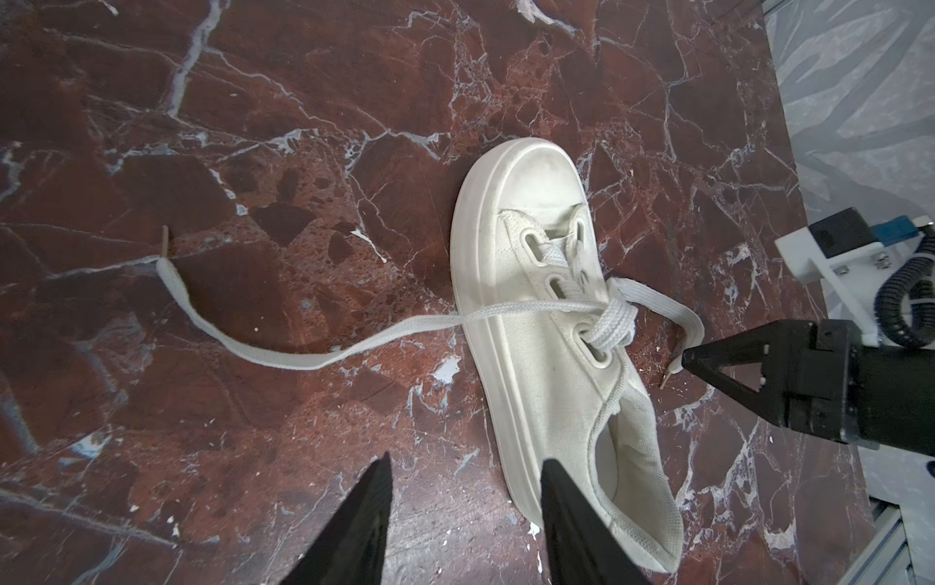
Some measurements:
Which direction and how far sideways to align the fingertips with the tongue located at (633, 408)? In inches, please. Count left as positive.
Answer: -3.7
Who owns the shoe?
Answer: The photo doesn't show who the shoe belongs to.
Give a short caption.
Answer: Robot grippers around a white lace-up shoe
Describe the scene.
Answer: A white lace-up shoe lies on a reddish-brown marbled surface with pale veins, its long lace stretched out to the left. A black gripper on the right is at the other end of the lace, and two dark gripper fingers reach in from the bottom edge.
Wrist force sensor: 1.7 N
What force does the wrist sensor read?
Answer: 1.7 N
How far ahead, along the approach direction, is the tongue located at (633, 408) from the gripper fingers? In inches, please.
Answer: 2.9
